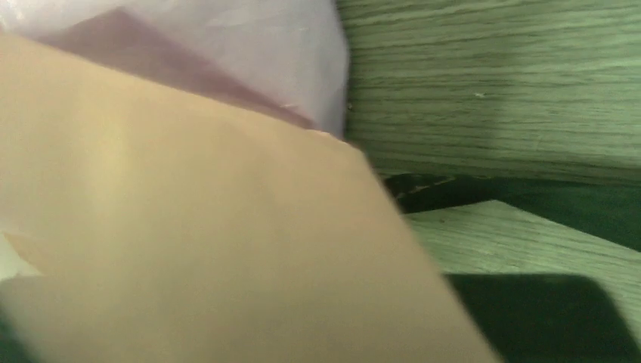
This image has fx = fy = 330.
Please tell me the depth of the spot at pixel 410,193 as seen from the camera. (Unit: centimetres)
Approximately 12.3 centimetres.

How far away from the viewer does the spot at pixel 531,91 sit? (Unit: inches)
Approximately 3.5 inches.

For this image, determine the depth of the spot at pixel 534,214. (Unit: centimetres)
Approximately 10.2 centimetres.

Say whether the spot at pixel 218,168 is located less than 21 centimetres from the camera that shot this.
Yes.

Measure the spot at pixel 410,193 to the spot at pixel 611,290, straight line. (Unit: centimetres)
Approximately 6.7 centimetres.

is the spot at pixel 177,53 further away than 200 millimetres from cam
No.

